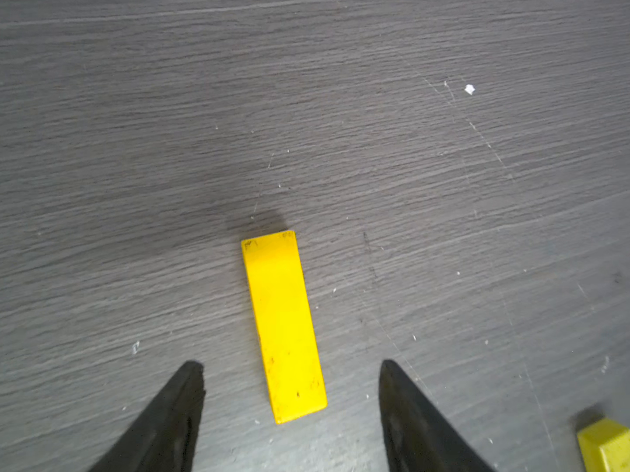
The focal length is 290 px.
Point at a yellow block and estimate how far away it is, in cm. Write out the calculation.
Location: (271, 253)
Edges: (258, 332), (311, 321)
Span in the image = √((311 - 258)² + (332 - 321)²) = 54 px
Physical span ≈ 2.7 cm
Depth = focal length · physical span / span in the image = 290 · 2.7 / 54 = 14.5 cm
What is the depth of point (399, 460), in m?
0.078
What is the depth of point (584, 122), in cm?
22.7
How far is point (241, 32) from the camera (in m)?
0.178
